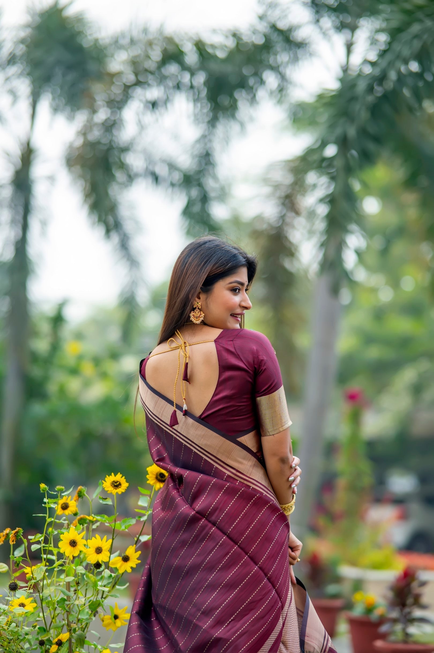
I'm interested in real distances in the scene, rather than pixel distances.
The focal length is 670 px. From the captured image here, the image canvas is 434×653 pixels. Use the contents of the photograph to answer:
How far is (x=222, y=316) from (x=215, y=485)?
1.78 ft

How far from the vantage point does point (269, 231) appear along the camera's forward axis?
6.27m

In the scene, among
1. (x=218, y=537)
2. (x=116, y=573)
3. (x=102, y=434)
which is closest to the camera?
(x=218, y=537)

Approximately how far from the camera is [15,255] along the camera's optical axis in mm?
8180

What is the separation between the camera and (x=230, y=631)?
77.8 inches

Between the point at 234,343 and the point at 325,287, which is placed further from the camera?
the point at 325,287

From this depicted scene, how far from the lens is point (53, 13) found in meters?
7.79

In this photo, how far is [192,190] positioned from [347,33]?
210cm

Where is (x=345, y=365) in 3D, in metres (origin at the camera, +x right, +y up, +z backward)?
(3.80, -1.14, -19.98)

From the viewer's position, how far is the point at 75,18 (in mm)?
7973

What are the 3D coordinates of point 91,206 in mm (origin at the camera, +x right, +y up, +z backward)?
(-1343, 1284, -7203)

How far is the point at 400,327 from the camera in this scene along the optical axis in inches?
762

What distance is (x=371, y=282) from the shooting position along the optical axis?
70.7 feet

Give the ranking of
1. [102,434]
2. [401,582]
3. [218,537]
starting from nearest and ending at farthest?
[218,537] → [401,582] → [102,434]

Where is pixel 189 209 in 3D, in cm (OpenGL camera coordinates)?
(-28, 120, -690)

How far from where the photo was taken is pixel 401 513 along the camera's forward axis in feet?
48.5

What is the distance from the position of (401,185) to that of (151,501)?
18.6ft

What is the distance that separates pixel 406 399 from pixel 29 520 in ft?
35.6

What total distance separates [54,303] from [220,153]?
360cm

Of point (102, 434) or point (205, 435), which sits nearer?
point (205, 435)

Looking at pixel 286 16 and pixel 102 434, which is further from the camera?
pixel 102 434

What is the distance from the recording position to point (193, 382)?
214 cm

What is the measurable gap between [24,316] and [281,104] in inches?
154
